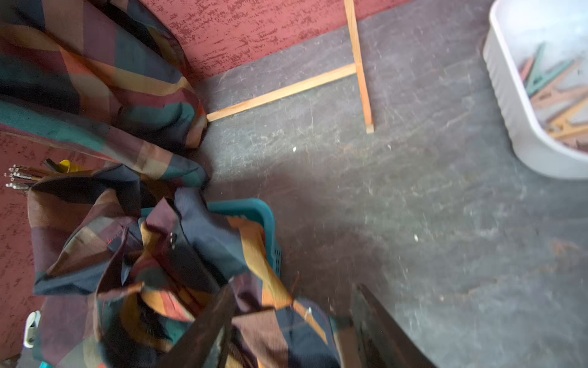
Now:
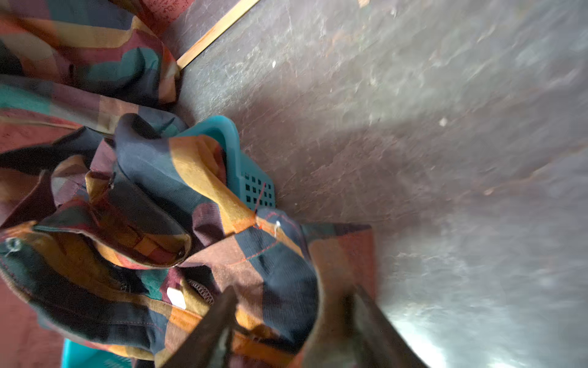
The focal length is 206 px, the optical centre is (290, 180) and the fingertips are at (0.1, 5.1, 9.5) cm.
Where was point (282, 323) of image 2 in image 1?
out of view
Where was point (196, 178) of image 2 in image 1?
[257, 265]
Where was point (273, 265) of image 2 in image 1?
[298, 338]
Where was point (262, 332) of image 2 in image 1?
out of view
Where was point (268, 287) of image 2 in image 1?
[292, 355]
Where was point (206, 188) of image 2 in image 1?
[263, 273]
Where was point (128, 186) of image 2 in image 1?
[187, 250]
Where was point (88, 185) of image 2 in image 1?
[144, 237]
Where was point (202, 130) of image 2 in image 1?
[243, 208]
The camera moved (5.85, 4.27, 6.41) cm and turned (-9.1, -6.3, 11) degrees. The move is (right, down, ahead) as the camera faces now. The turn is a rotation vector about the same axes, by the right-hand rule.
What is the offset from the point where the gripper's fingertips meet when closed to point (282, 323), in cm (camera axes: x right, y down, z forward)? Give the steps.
Same point in image 1: out of view, so can't triangulate
Estimated depth ≈ 11.0 cm
Right of the camera ≈ -0.4 cm
Down from the camera ≈ 7.2 cm
From the fingertips = (right, down, depth) − fingertips = (-0.4, 7.2, 11.0) − (0.1, 5.1, 9.5) = (-0.5, 2.1, 1.5) cm
Between the fingers? no
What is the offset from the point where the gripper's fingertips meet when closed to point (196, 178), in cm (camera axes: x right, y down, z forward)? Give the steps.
Same point in image 1: (257, 265)
Lens distortion: small
With the camera's turn undone = (257, 265) rotated by (9.1, 6.3, -11) degrees = (294, 231)
Shift in x = 294 − 196 = 98 px
Pixels from centre = 294 − 290 = 4 px
Depth = (focal length × move right − pixels from centre × move ahead) / shift = (206 × 5.85 − 4 × 6.41) / 98 = (1205.1 − 25.64) / 98 = 1179.46 / 98 = 12.0 cm
Right of the camera = (x − centre x) × depth / focal length = (196 − 290) × 12.0 / 206 = -5.5 cm
Down from the camera = (y − centre y) × depth / focal length = (178 − 180) × 12.0 / 206 = -0.1 cm
From the fingertips = (right, down, depth) − fingertips = (-5.5, -0.1, 12.0) − (0.1, 5.1, 9.5) = (-5.6, -5.2, 2.5) cm
Between the fingers? no
